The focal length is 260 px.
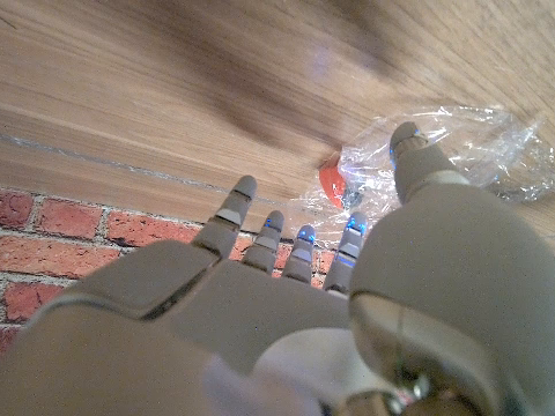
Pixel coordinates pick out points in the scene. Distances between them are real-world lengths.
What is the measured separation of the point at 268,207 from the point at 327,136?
0.23 m

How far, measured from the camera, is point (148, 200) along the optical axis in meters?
0.48

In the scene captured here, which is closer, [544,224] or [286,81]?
[286,81]

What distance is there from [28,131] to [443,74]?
1.179ft

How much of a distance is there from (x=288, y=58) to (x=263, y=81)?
2.5 centimetres

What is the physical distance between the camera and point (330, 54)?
0.447ft

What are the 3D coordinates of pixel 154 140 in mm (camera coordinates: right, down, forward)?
(-112, -58, 265)

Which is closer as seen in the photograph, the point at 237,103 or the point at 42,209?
the point at 237,103

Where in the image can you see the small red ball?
(331, 183)

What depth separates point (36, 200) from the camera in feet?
1.73

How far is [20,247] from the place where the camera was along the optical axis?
0.51m

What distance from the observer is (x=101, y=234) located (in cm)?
55.0

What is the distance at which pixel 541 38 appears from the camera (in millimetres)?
103

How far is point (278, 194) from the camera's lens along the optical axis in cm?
36.0

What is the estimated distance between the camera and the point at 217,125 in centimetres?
22.1

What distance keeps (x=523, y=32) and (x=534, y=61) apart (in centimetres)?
2.1

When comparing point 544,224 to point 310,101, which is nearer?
point 310,101

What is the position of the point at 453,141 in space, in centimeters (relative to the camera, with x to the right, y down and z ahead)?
(11.9, -4.2, 15.8)
